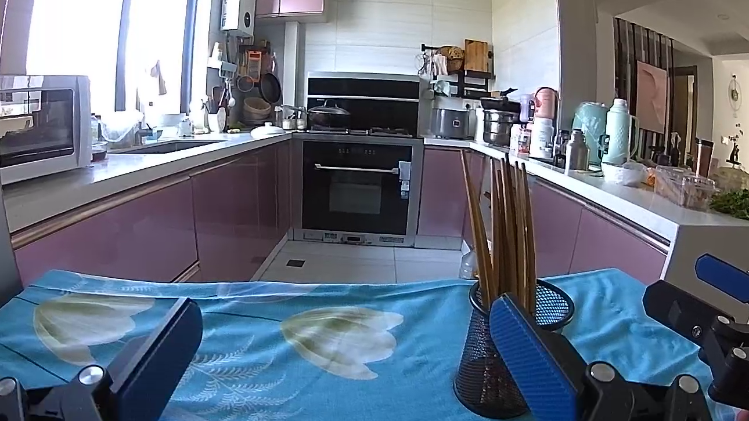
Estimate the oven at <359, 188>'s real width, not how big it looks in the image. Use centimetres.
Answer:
~83 cm
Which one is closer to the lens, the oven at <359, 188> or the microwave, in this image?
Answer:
The microwave
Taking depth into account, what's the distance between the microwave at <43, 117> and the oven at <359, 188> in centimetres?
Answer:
~207 cm
